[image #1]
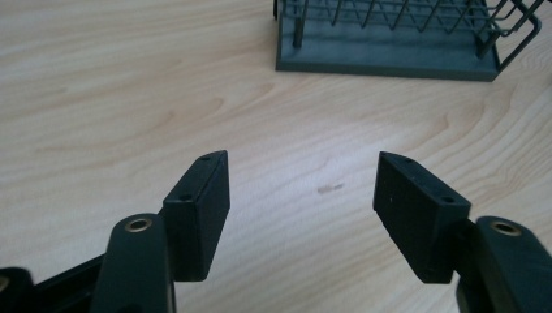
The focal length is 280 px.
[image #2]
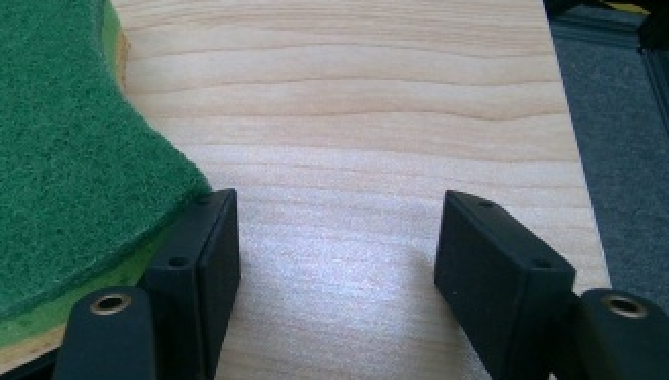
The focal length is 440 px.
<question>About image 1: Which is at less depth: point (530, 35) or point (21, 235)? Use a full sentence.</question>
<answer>From the camera's viewpoint, the closer of point (530, 35) and point (21, 235) is point (21, 235).</answer>
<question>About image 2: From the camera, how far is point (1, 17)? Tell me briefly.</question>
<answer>The camera depth at point (1, 17) is 11.1 centimeters.</answer>
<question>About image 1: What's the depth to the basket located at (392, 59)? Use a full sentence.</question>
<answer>The camera is separated from the basket located at (392, 59) by 27.4 centimeters.</answer>
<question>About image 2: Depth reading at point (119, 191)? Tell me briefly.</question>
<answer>Along the camera's viewing axis, point (119, 191) is 8.7 centimeters out.</answer>
